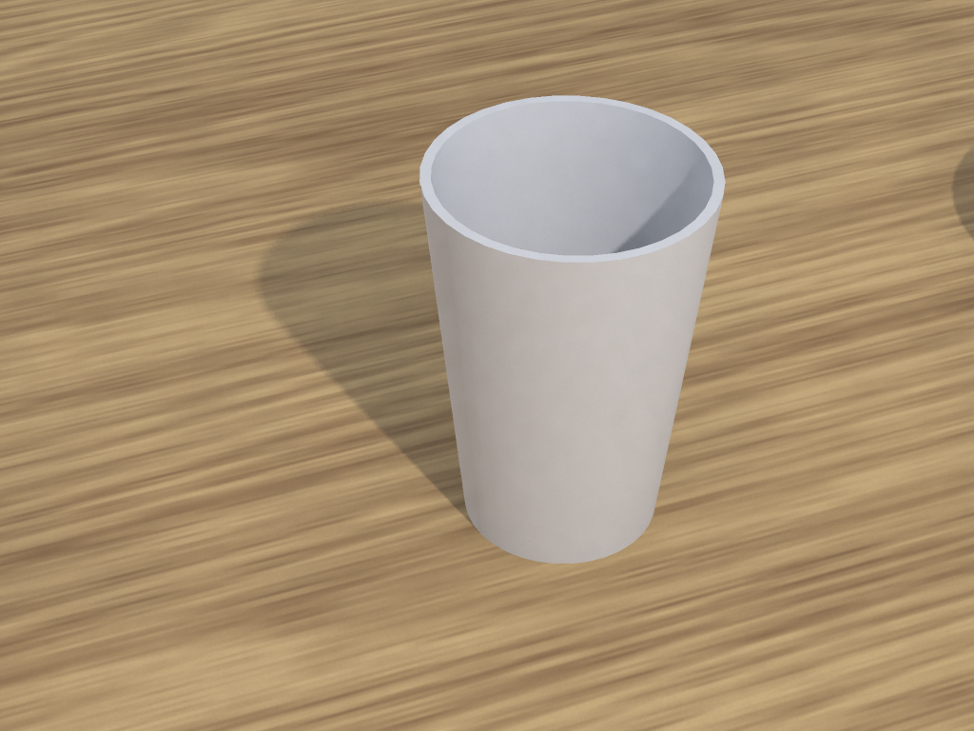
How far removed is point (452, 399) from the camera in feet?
1.981

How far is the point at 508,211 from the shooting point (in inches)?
24.07

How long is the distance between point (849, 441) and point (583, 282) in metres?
0.155

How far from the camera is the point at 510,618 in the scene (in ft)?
1.965

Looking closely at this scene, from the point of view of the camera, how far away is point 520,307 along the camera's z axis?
0.550m

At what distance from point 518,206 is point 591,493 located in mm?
85

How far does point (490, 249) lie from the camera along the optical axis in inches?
21.32

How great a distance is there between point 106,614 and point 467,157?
6.42 inches

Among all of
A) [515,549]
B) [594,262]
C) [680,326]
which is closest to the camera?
[594,262]

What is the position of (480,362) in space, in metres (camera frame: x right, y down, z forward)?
(-0.002, -0.001, 0.573)

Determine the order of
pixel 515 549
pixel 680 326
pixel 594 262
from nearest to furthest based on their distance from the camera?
pixel 594 262 → pixel 680 326 → pixel 515 549

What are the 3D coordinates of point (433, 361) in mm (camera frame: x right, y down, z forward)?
(-17, -1, 691)

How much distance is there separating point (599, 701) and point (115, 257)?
25.9 centimetres

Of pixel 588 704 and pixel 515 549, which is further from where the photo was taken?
pixel 515 549

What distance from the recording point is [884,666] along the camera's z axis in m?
0.585

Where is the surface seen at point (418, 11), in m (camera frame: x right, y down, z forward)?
(-0.028, -0.145, 0.874)

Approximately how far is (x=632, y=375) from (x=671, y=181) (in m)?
0.061

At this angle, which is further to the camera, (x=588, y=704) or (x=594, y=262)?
(x=588, y=704)

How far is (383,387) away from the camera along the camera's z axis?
68.0cm

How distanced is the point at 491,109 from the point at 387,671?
0.516ft

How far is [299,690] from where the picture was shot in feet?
1.892

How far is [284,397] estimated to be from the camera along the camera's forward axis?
0.676m
